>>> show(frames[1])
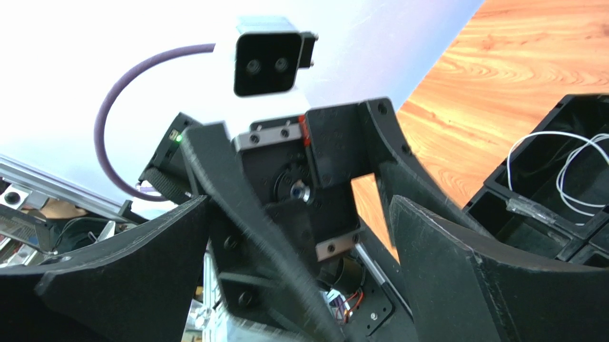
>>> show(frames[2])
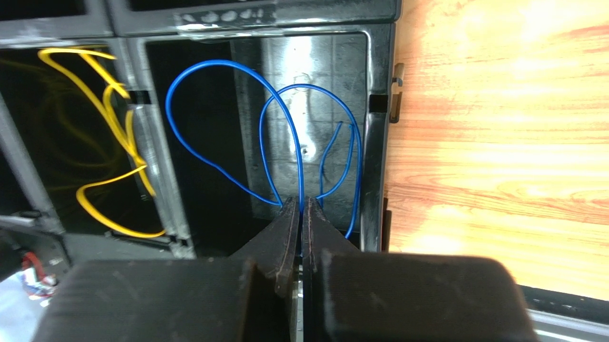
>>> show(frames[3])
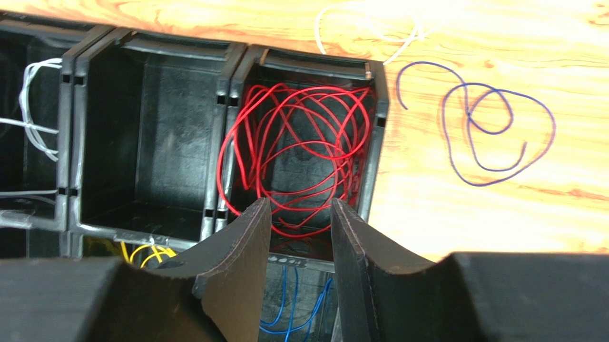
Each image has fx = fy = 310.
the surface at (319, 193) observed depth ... 313 millimeters
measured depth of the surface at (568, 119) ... 299 millimeters
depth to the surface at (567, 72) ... 292 millimeters
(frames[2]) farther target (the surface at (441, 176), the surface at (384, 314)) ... the surface at (441, 176)
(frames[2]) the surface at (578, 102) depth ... 160 millimeters
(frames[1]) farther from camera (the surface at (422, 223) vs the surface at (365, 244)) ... the surface at (365, 244)
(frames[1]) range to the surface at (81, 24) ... 557 millimeters
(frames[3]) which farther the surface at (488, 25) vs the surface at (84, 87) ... the surface at (488, 25)
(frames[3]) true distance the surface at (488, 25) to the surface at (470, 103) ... 73 millimeters
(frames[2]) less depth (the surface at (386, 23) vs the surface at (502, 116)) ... the surface at (386, 23)
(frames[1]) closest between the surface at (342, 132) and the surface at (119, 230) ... the surface at (342, 132)
